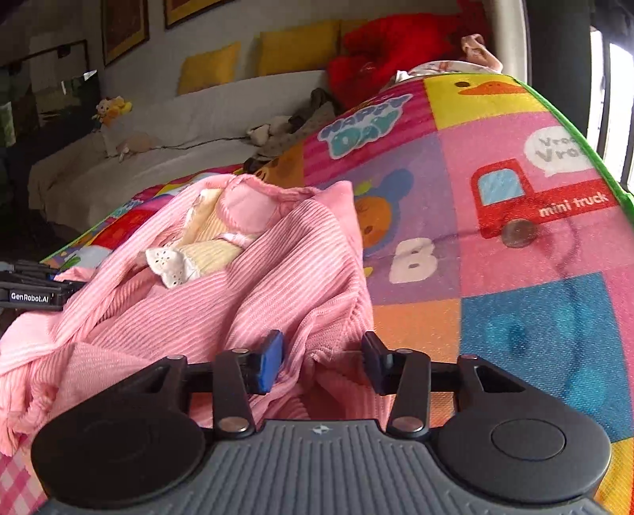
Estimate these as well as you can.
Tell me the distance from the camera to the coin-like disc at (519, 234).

The coin-like disc at (519, 234) sits about 16.5 centimeters away.

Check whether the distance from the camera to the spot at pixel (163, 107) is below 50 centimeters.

no

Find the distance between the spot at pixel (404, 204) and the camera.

About 25.6 centimeters from the camera.

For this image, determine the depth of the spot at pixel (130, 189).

Maybe 82.9 centimeters.

